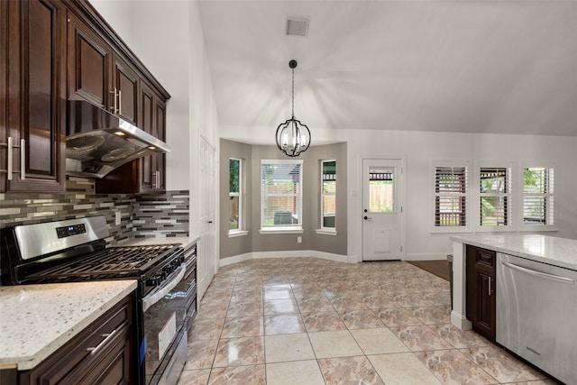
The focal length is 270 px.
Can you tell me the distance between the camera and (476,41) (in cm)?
360

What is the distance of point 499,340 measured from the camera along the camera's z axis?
88.6 inches

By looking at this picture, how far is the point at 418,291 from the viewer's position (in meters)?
3.62

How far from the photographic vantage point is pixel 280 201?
18.2ft

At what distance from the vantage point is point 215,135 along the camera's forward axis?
174 inches

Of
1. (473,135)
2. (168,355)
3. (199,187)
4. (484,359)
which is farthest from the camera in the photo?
(473,135)

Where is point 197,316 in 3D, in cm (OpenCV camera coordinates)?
(-97, 134, 291)

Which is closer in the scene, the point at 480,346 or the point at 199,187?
the point at 480,346

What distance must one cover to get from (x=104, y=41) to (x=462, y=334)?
3733 mm

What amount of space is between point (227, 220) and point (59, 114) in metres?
3.70

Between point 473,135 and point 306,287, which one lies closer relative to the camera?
point 306,287

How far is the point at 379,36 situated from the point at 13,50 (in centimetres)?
362

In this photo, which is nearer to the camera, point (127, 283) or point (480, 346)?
point (127, 283)

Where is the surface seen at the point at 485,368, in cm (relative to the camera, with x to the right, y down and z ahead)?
(149, 133, 205)

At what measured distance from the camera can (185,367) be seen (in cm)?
206

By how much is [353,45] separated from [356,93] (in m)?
0.91

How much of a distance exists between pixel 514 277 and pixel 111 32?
3.42 m

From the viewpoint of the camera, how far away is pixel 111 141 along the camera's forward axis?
1693 mm

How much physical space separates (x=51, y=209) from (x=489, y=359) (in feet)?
11.1

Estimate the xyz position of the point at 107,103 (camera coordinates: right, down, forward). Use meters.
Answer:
(-1.24, -0.61, 1.86)

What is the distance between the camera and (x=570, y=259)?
182 cm

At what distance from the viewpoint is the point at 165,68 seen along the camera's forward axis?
2.77 metres

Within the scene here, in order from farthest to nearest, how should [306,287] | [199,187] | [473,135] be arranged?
[473,135] → [306,287] → [199,187]
